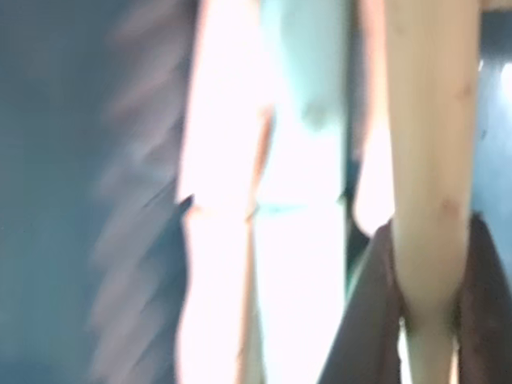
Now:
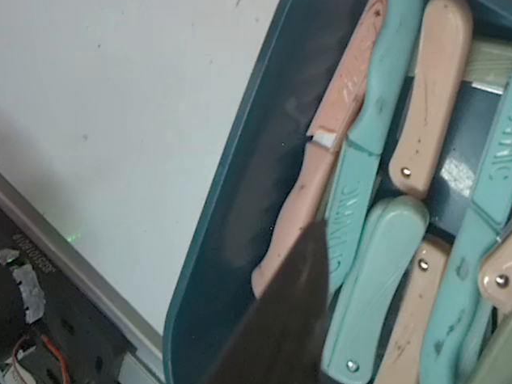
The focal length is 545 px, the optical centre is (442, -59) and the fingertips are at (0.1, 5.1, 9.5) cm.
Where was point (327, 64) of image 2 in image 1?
[172, 57]
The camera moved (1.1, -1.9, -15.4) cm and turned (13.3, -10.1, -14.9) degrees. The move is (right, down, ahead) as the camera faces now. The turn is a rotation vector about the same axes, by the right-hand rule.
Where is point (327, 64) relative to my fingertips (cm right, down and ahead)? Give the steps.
Match in image 1: (172, 57)
Lens distortion: small
With the camera's turn undone = (172, 57) rotated by (-13.3, 10.1, 14.9) degrees = (234, 120)
Disparity in x = 234 - 327 = -93 px
Pixels from centre = 234 - 442 = -208 px
Depth = (focal length · move right - pixels from centre · move ahead) / disparity = (545 · 1.1 - (-208) · (-15.4)) / (-93) = (599.5 - 3203.2) / (-93) = -2603.7 / (-93) = 28.0 cm
Right of the camera ≈ -5.9 cm
Down from the camera ≈ 5.9 cm
From the fingertips = (right, down, depth) - fingertips = (-5.9, 5.9, 28.0) - (0.1, 5.1, 9.5) = (-6.0, 0.8, 18.5) cm
Is that point where the fingertips would close? no
